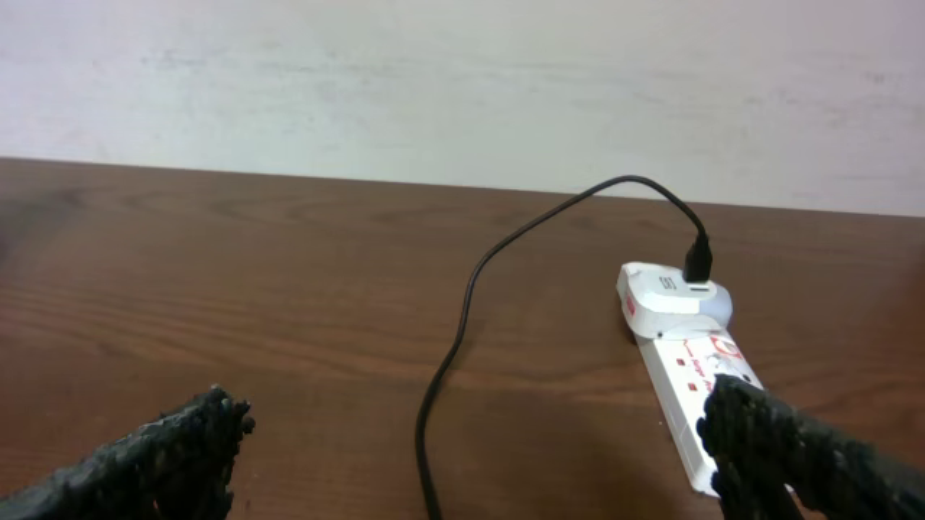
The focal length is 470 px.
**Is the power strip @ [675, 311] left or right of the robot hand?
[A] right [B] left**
A

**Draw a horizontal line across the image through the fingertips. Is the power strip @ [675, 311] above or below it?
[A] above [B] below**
A

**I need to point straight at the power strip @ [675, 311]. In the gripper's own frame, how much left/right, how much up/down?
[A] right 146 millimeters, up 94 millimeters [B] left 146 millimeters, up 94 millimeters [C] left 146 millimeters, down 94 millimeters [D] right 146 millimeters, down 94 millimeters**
D

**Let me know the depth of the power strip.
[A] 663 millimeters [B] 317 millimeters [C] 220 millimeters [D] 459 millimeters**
B

